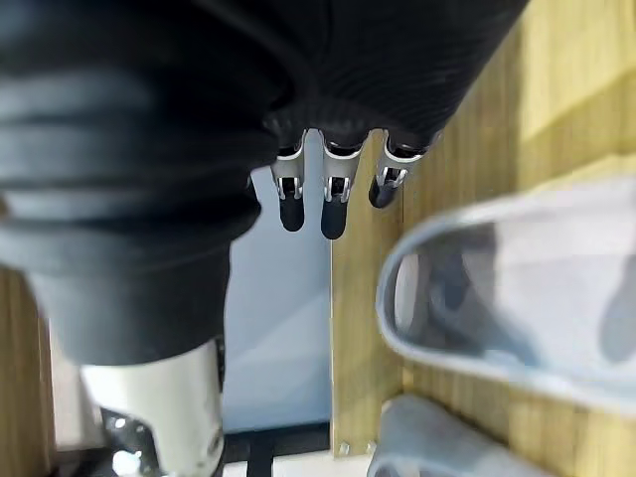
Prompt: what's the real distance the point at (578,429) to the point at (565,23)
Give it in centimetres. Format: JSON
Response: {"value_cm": 18.0}

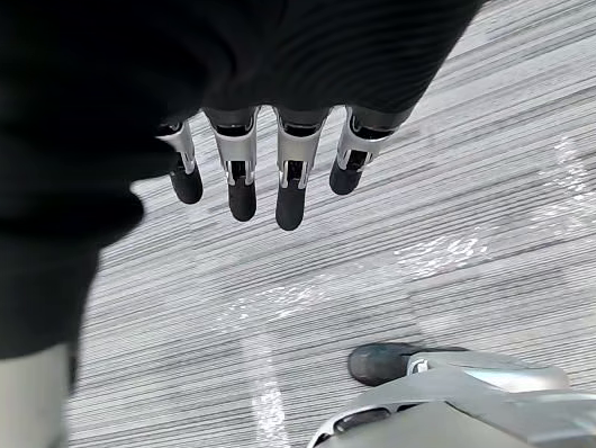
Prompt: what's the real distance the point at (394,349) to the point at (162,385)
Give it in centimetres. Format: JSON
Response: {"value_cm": 45.4}

